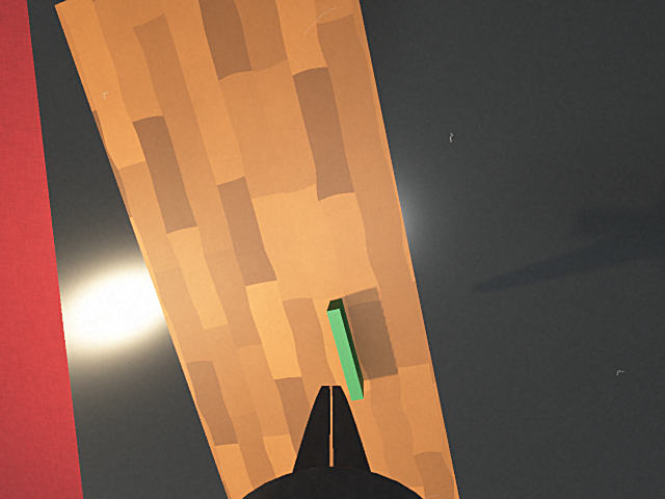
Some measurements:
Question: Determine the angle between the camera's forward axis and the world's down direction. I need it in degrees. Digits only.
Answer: 12

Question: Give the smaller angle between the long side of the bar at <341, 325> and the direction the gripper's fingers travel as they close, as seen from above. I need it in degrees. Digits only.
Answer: 75

